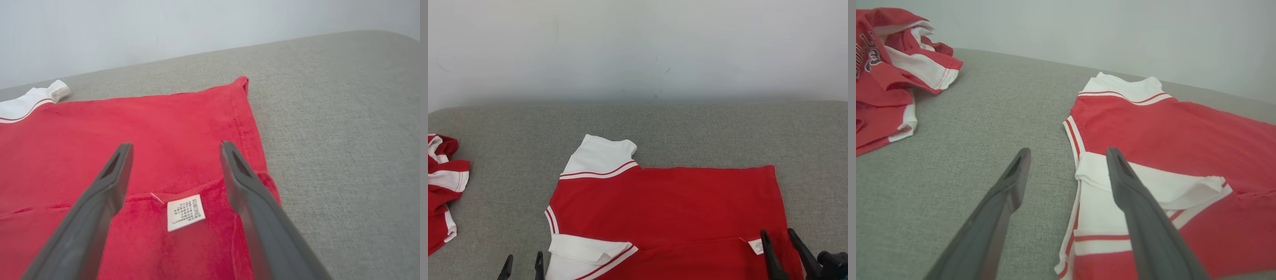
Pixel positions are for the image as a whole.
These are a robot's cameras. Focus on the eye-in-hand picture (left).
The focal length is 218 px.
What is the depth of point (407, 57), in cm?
28.6
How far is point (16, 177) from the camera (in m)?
0.246
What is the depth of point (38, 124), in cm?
30.2
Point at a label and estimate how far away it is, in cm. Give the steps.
Position in the image: (186, 212)
Edges: (167, 217), (202, 207)
Size in pixels = √((202 − 167)² + (217 − 207)²) = 36 px
True size ≈ 2.9 cm
Distance from the camera = focal length × true size / size in pixels = 218 × 2.9 / 36 = 17.6 cm
